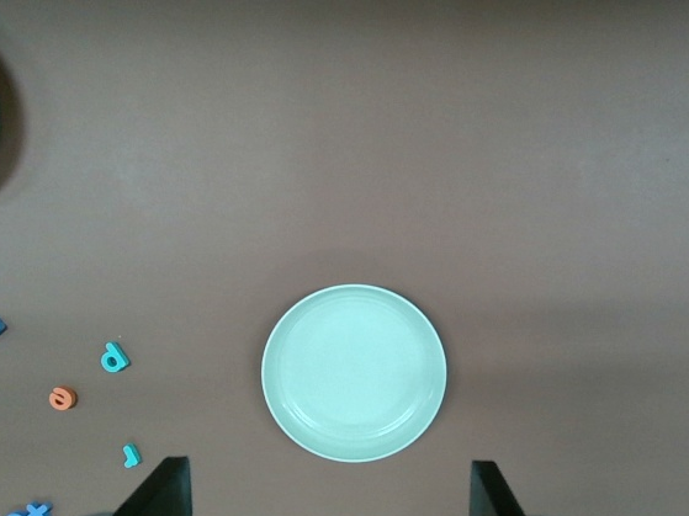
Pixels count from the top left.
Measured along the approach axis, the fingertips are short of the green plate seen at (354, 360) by 0.364 meters.
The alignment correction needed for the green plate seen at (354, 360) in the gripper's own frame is 0.001 meters to the right and 0.052 meters down.
